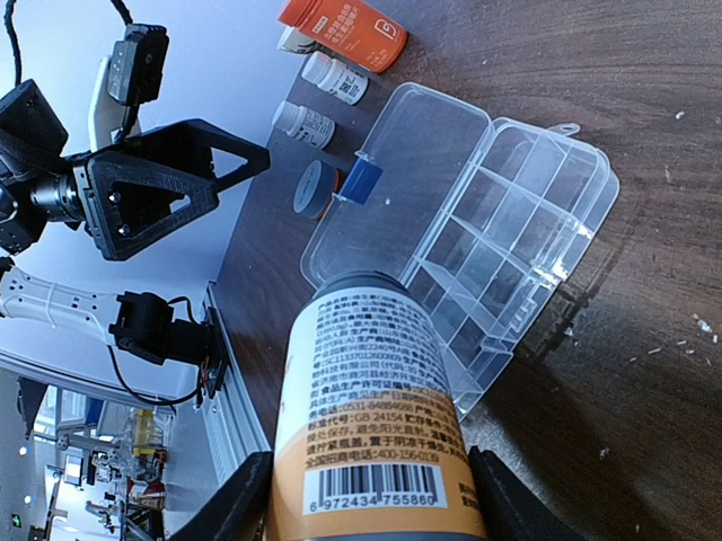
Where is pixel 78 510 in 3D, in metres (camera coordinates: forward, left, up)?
(2.445, 2.789, -2.346)

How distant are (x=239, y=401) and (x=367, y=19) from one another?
0.395 meters

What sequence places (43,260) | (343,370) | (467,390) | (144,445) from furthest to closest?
1. (144,445)
2. (43,260)
3. (467,390)
4. (343,370)

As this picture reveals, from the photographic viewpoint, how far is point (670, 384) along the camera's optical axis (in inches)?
3.32

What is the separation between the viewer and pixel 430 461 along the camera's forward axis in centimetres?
7.1

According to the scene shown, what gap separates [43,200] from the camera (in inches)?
9.06

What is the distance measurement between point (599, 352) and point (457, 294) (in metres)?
0.063

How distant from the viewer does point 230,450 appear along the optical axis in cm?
36.3

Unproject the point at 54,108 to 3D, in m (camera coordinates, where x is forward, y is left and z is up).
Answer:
(0.497, 0.572, 0.292)

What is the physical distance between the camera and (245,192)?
0.714m

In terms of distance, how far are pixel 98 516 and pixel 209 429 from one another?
3.563m

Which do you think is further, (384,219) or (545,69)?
(384,219)

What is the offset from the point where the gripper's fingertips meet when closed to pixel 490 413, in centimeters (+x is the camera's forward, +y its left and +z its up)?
(4.5, -4.7, -0.2)

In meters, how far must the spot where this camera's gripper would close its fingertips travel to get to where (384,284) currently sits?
0.059

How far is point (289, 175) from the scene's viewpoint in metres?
0.457

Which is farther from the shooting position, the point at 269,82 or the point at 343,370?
the point at 269,82

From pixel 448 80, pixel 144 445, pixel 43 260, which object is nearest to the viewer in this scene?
pixel 448 80

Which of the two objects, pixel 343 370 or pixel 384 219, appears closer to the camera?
pixel 343 370

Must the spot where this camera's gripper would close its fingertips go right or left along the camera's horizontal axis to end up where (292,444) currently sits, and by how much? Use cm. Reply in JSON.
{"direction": "left", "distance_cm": 1.8}

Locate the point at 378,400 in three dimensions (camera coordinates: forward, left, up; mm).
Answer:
(82, -3, -30)

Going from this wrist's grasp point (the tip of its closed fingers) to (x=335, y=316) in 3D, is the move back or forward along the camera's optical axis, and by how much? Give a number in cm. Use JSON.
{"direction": "forward", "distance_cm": 1.8}

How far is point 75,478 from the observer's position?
2772mm

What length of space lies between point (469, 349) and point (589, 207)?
0.240 ft

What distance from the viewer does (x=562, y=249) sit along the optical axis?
0.118 m

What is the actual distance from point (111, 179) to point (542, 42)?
247mm

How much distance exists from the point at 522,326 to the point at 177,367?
30.21 inches

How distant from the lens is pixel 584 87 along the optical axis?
0.448 feet
